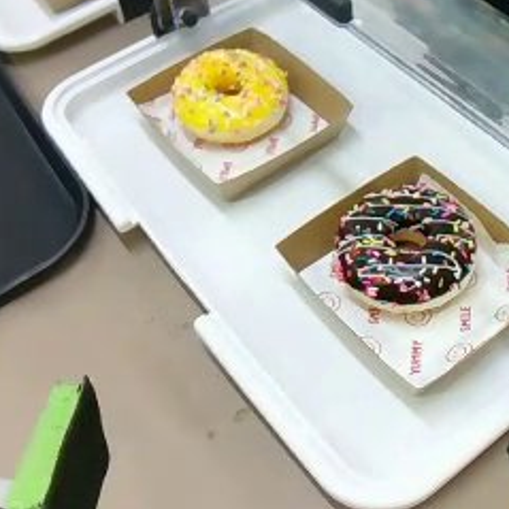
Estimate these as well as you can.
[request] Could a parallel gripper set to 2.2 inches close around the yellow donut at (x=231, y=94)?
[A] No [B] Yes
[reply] [A]
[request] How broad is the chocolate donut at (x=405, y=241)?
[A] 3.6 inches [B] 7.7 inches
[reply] [A]
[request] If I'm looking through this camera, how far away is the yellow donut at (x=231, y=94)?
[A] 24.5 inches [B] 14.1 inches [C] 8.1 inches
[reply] [A]
